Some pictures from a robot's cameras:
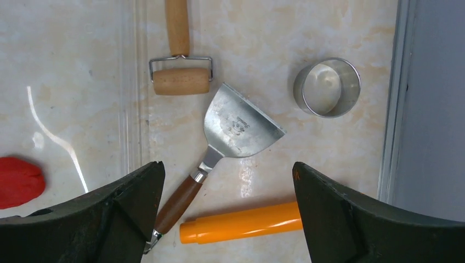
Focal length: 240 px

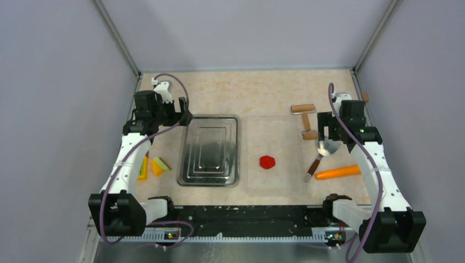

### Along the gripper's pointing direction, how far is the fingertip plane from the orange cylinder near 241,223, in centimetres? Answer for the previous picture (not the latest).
Roughly 2.2 centimeters.

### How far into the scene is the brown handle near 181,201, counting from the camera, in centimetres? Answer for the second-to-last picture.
Roughly 28.7 centimeters.

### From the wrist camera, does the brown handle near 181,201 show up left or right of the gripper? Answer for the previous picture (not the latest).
Left.

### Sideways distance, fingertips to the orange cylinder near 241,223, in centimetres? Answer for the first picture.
Right: 1.5 centimeters.

